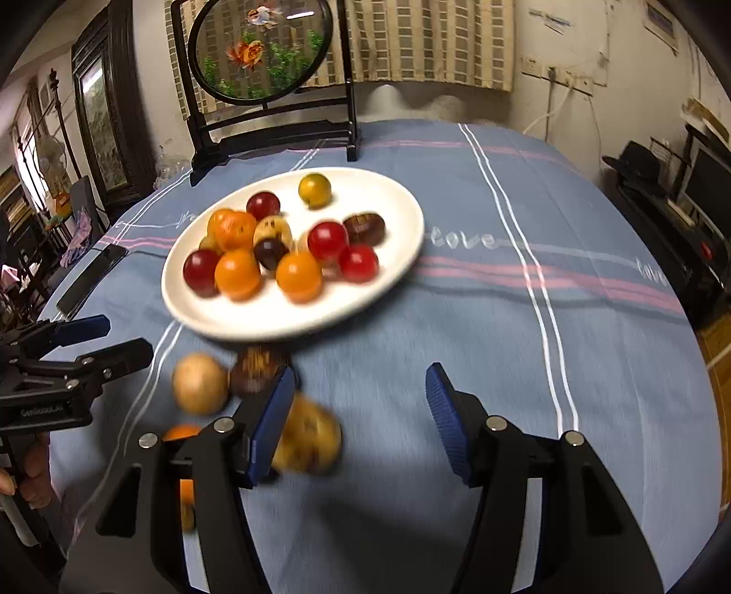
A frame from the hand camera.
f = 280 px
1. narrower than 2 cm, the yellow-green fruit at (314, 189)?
no
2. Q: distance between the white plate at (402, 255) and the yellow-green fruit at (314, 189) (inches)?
Approximately 5.7 in.
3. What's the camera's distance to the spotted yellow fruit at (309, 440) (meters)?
0.121 m.
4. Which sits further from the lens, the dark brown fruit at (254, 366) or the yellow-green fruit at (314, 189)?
That's the yellow-green fruit.
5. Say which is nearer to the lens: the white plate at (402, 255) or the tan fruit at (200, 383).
Going with the tan fruit.
